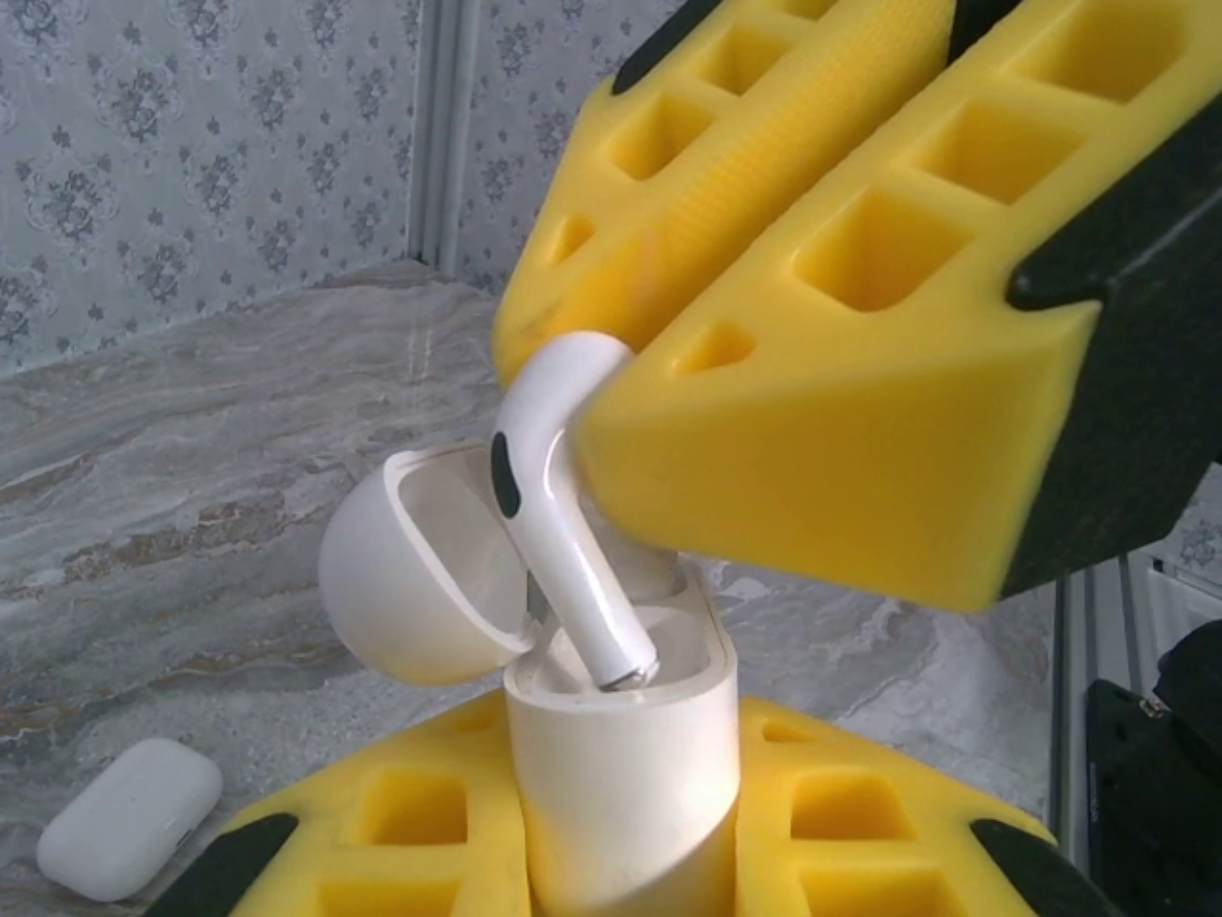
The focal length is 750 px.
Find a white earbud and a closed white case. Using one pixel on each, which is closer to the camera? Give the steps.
White earbud: pixel (560, 512), depth ≈ 6.5 cm
Closed white case: pixel (130, 818), depth ≈ 28.6 cm
Compare the depths: 6.5 < 28.6
Answer: white earbud
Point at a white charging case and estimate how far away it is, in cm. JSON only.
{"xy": [621, 755], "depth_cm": 6.0}
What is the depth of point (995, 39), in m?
0.061
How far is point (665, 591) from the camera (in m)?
0.077
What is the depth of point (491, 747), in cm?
7.3
